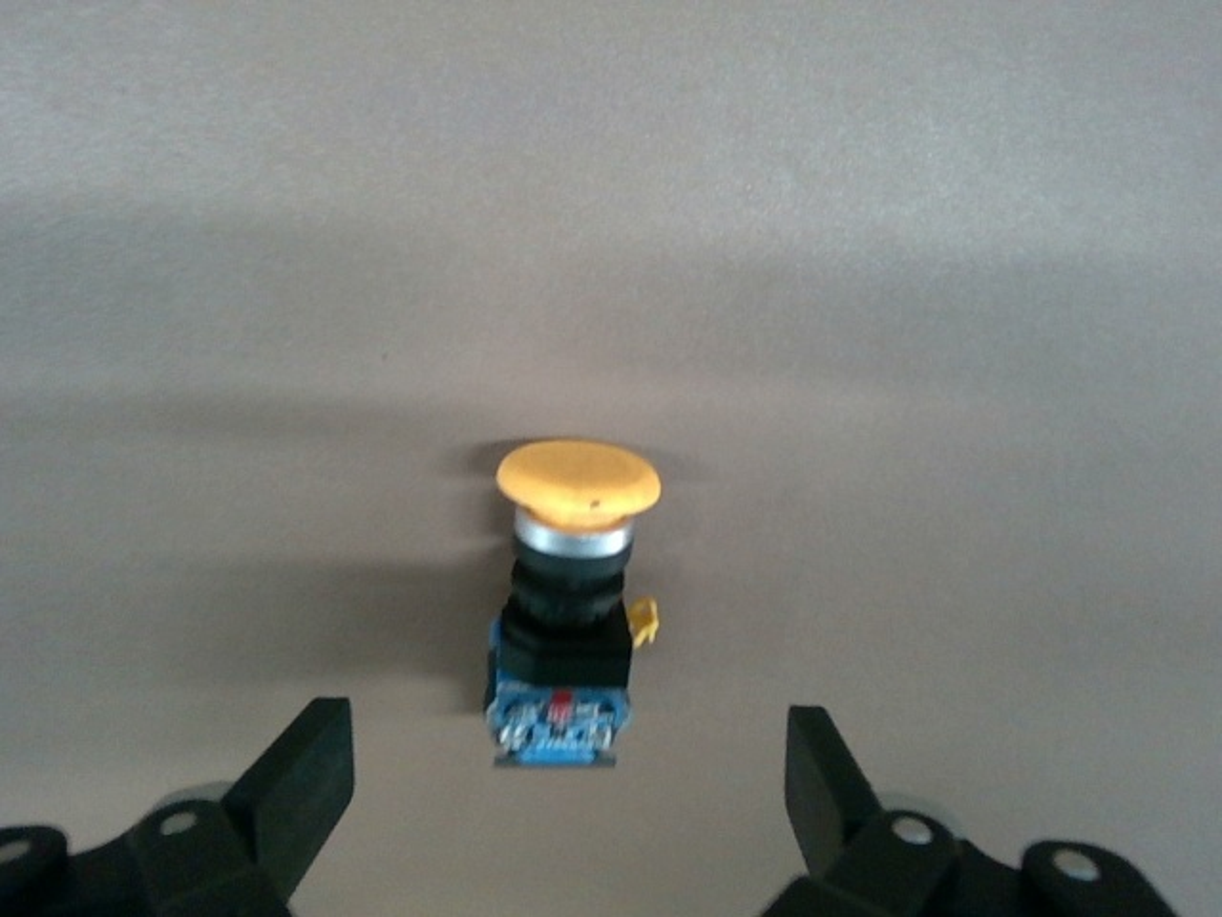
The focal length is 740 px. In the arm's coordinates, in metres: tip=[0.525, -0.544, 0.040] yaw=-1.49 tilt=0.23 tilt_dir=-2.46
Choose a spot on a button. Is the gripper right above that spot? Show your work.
Button: at (569, 598)
Spot straight below the gripper: (565, 701)
Offset right in the picture ≈ 0.002 m
Offset up in the picture ≈ 0.028 m
Picture right, in the arm's axes = (cos(yaw), sin(yaw)) = (cos(-1.49), sin(-1.49)) = (0.081, -0.997)
Picture up, in the arm's axes = (-sin(yaw), cos(yaw)) = (0.997, 0.081)
Move = offset right × picture right + offset up × picture up = 0.002 × (0.081, -0.997) + 0.028 × (0.997, 0.081) = (0.028, 0.000) m
Target = tip + move = (0.525, -0.544) + (0.028, 0.000) = (0.553, -0.544) m
Distance to move = √(0.028² + 0.000²) = 0.028 m
Lined up (within 0.02 m)? 0.028 ≥ 0.02, so no
